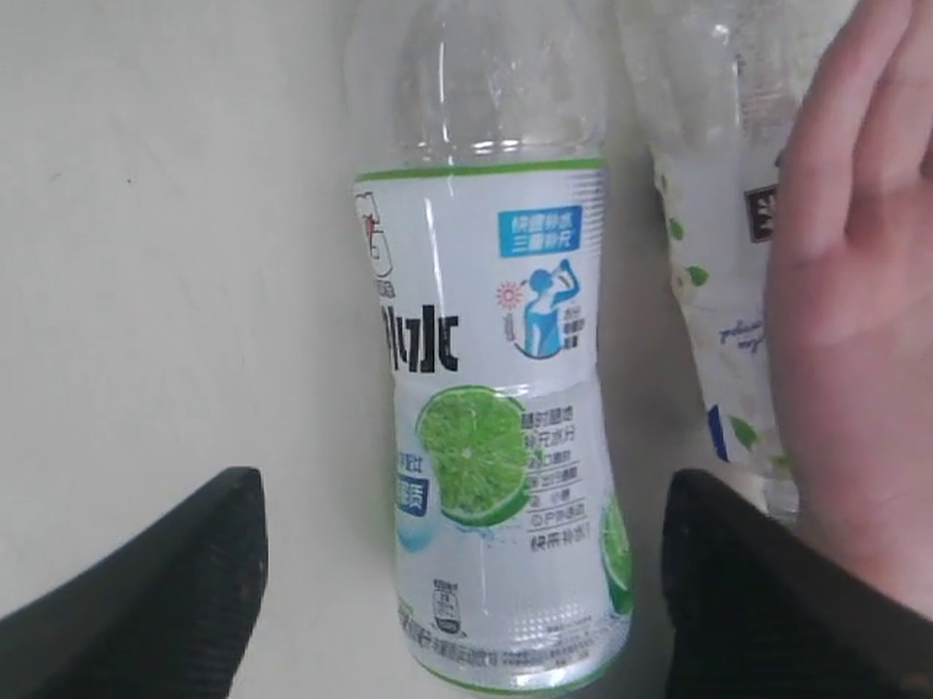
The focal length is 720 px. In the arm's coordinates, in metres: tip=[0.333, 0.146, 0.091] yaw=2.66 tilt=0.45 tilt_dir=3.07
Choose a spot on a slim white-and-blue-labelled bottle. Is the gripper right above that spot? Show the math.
Slim white-and-blue-labelled bottle: pixel (477, 109)
Going straight down, the gripper lands at: (316, 369)
Error right in the picture: about 0.027 m
Error up in the picture: about 0.073 m
Picture right, in the arm's axes = (cos(yaw), sin(yaw)) = (cos(2.66), sin(2.66)) = (-0.886, 0.463)
Picture up, in the arm's axes = (-sin(yaw), cos(yaw)) = (-0.463, -0.886)
Move = error right * picture right + error up * picture up = 0.027 * (-0.886, 0.463) + 0.073 * (-0.463, -0.886) = (-0.058, -0.052) m
Goal = tip + move = (0.333, 0.146) + (-0.058, -0.052) = (0.275, 0.094) m
Length of the move = sqrt((-0.058)^2 + (-0.052)^2) = 0.078 m
Lined up (within 0.02 m)? 0.078 >= 0.02, so no
